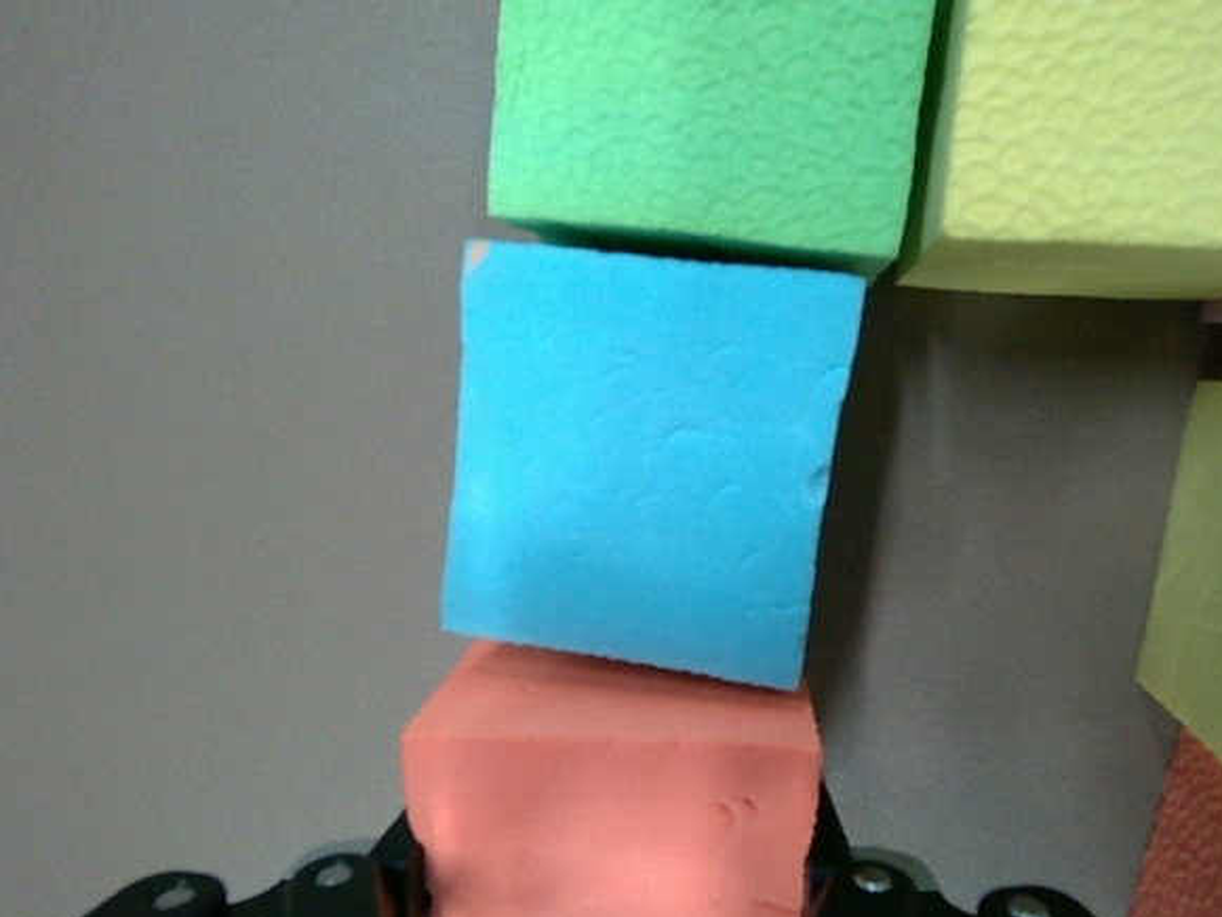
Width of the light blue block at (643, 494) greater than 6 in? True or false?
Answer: false
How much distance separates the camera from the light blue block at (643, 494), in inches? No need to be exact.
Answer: 5
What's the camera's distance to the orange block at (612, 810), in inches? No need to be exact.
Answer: 5
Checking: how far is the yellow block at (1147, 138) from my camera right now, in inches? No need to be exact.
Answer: 4
